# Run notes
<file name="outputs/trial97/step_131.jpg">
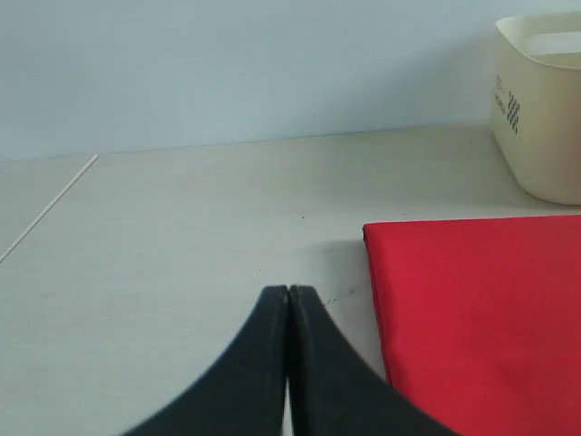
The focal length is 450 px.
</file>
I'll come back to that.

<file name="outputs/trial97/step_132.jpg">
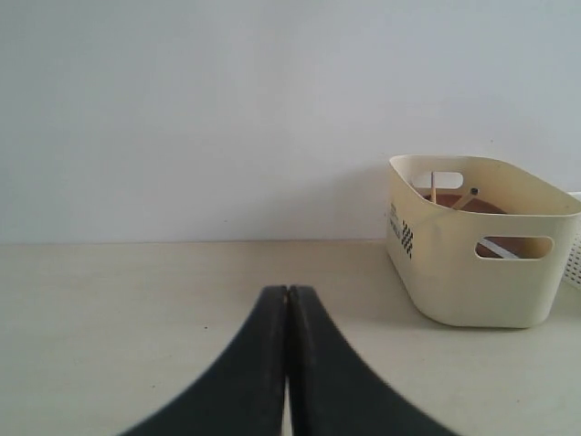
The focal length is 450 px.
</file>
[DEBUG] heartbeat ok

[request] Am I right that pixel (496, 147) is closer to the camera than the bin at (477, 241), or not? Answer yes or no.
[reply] No
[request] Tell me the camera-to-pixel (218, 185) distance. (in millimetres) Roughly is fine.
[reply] 668
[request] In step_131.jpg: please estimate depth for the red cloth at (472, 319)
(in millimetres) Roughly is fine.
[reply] 347
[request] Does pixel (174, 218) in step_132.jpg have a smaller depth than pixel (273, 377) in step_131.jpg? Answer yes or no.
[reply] No
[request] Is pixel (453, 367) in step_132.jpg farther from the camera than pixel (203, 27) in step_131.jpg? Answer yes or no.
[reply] No
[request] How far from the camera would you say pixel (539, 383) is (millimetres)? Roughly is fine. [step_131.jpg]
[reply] 301
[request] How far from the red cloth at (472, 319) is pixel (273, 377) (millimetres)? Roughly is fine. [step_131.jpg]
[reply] 309
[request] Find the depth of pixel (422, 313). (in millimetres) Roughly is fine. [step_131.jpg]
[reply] 353
